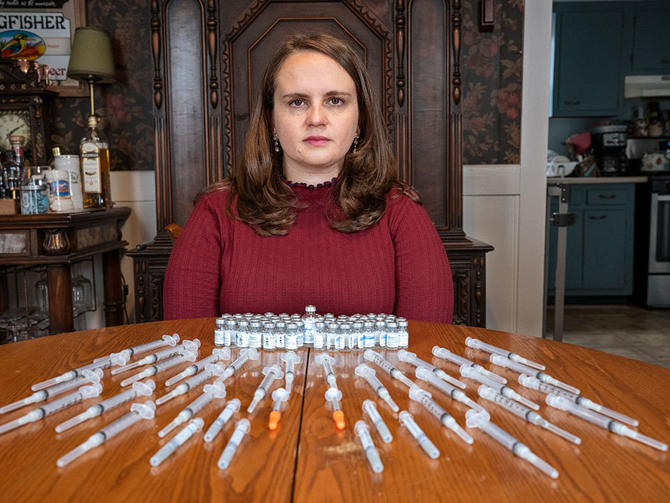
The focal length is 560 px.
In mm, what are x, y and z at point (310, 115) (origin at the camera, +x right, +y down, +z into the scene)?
(-59, -334, 1374)

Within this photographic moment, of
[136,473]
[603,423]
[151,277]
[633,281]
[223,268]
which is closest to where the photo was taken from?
[136,473]

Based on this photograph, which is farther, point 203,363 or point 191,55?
point 191,55

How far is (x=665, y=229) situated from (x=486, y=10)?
2.89 metres

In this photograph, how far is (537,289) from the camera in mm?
2888

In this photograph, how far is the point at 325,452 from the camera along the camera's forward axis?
1.97ft

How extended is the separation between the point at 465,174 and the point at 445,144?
37 cm

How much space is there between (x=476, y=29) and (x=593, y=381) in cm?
227

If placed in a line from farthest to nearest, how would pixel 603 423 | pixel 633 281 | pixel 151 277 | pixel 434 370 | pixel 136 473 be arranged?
pixel 633 281 > pixel 151 277 > pixel 434 370 > pixel 603 423 > pixel 136 473

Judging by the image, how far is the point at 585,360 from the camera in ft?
2.96

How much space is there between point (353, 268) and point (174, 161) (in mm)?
1351

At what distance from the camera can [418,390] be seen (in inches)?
29.1

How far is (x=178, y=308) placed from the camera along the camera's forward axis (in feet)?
4.73

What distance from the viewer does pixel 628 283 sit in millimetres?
4727

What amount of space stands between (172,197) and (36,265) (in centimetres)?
62

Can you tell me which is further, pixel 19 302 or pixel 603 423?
pixel 19 302

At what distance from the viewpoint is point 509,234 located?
287cm

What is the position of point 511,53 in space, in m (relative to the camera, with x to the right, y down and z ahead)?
(0.85, -0.96, 2.73)

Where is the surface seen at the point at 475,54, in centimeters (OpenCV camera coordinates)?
(67, -94, 271)

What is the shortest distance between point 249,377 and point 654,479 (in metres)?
0.52

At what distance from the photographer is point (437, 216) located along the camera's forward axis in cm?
251

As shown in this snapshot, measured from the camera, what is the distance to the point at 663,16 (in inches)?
191

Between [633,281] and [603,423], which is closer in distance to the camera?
[603,423]
